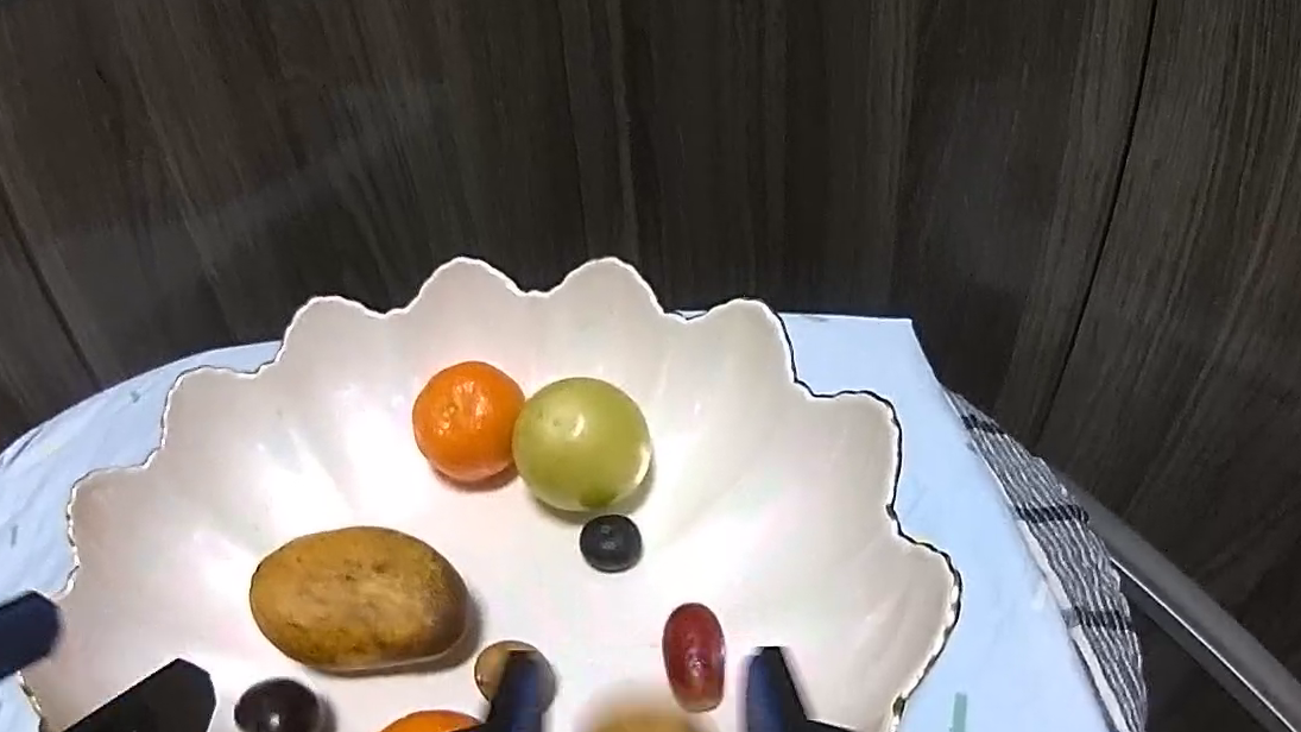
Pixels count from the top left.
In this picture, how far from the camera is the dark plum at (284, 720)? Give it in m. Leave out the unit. 0.197
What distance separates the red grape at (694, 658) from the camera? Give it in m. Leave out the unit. 0.212
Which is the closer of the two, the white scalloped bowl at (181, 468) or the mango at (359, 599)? mango
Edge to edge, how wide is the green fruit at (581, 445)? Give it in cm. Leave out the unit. 4.9
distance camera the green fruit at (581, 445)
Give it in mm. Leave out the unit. 244
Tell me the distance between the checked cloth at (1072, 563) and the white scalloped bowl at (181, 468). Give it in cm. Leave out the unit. 34.7
